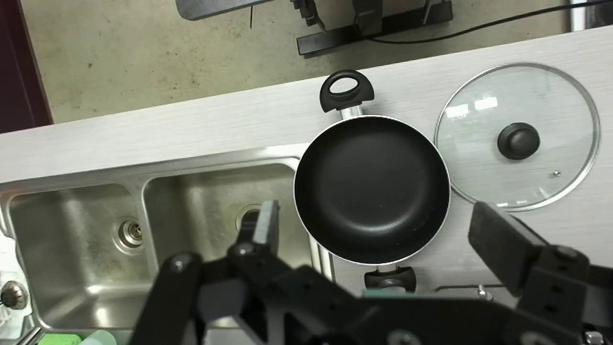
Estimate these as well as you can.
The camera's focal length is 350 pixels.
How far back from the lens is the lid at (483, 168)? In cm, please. The camera is 62.0 centimeters from the lid at (483, 168).
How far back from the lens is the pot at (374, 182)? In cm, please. The camera is 66.8 centimeters from the pot at (374, 182).
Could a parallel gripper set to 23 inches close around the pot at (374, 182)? yep
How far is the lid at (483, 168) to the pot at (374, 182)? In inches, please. It's about 7.5 inches.
